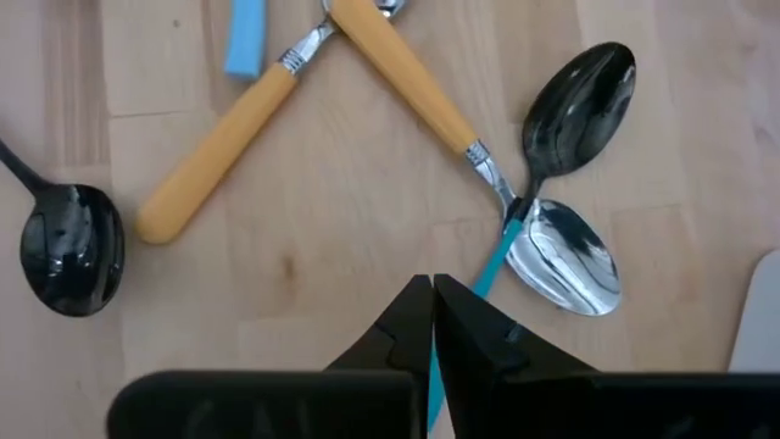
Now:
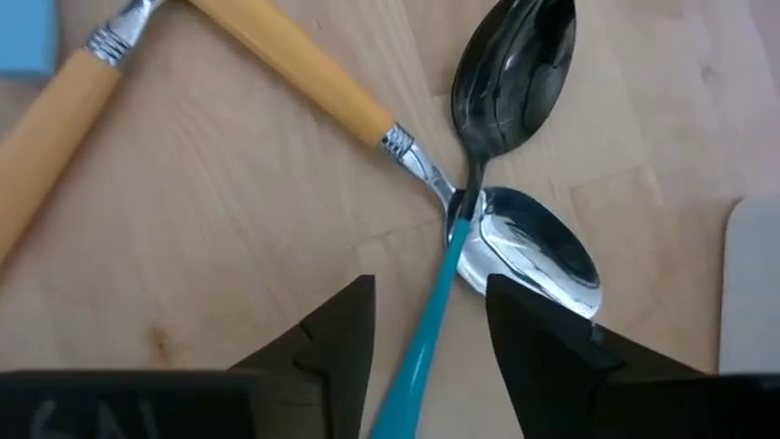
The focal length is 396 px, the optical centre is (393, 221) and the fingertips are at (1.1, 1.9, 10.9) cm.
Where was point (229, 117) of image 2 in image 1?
[359, 118]
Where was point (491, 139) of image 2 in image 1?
[550, 163]
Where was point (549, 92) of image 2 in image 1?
[602, 134]
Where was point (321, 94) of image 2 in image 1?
[427, 113]
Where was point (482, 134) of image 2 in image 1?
[543, 158]
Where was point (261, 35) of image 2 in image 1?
[393, 64]
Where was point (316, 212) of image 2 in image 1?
[408, 196]
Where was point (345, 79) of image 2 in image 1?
[446, 103]
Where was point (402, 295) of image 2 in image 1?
[461, 270]
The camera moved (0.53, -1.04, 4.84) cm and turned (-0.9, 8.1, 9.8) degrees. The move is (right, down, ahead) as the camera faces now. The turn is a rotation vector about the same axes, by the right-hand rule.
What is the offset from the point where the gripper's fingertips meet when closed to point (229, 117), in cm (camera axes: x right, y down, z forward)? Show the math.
Same point in image 1: (359, 118)
Lens distortion: small
With the camera's turn undone = (359, 118) rotated by (0.9, -8.1, -9.8) degrees = (283, 121)
Disparity in x = 283 - 229 = 54 px
Pixels from centre = 283 - 393 = -110 px
Depth = (focal length * move right - pixels from centre * move ahead) / disparity = (396 * 0.53 - (-110) * 4.84) / 54 = (209.88 - (-532.4)) / 54 = 742.28 / 54 = 13.7 cm
Right of the camera = (x - centre x) * depth / focal length = (229 - 393) * 13.7 / 396 = -5.7 cm
Down from the camera = (y - centre y) * depth / focal length = (117 - 221) * 13.7 / 396 = -3.6 cm
Offset = (right, down, depth) - fingertips = (-5.7, -3.6, 13.7) - (1.1, 1.9, 10.9) = (-6.8, -5.5, 2.8) cm
Would the fingertips close on that exact spot? no
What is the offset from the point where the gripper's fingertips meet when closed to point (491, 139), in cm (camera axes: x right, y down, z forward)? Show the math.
Same point in image 1: (550, 163)
Lens distortion: small
With the camera's turn undone = (550, 163) rotated by (0.9, -8.1, -9.8) degrees = (477, 139)
Disparity in x = 477 - 491 = -14 px
Pixels from centre = 477 - 393 = 84 px
Depth = (focal length * move right - pixels from centre * move ahead) / disparity = (396 * 0.53 - 84 * 4.84) / (-14) = (209.88 - 406.56) / (-14) = -196.68 / (-14) = 14.0 cm
Right of the camera = (x - centre x) * depth / focal length = (491 - 393) * 14.0 / 396 = 3.5 cm
Down from the camera = (y - centre y) * depth / focal length = (139 - 221) * 14.0 / 396 = -2.9 cm
Offset = (right, down, depth) - fingertips = (3.5, -2.9, 14.0) - (1.1, 1.9, 10.9) = (2.4, -4.8, 3.1) cm
Would the fingertips close on that exact spot? no
